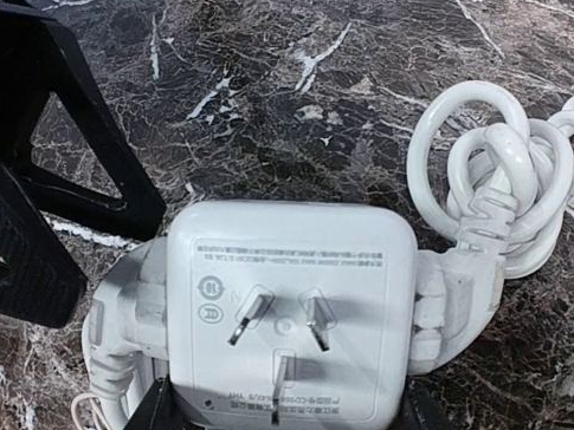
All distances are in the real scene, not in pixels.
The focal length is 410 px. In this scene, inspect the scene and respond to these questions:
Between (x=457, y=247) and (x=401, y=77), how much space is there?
160mm

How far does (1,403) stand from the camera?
19.7 centimetres

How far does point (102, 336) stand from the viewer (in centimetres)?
10.2

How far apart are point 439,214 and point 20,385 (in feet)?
0.822

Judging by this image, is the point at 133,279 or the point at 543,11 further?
the point at 543,11

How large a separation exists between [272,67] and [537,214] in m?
0.196

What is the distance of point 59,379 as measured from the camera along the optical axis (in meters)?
0.197

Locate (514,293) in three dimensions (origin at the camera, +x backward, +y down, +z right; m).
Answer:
(-0.168, 0.038, 0.106)

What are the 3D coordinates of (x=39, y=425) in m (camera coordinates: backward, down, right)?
(-0.186, 0.125, -0.146)

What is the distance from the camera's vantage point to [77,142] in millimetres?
267

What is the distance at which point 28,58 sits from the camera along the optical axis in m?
0.109

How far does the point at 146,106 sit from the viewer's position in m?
0.264

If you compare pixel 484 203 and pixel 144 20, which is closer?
pixel 484 203

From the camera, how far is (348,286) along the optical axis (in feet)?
0.275

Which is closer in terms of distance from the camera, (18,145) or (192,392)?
(192,392)

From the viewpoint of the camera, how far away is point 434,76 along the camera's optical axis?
225 mm

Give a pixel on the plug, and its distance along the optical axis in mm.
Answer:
(126,310), 98 mm

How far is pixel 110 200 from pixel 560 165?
14.6 centimetres
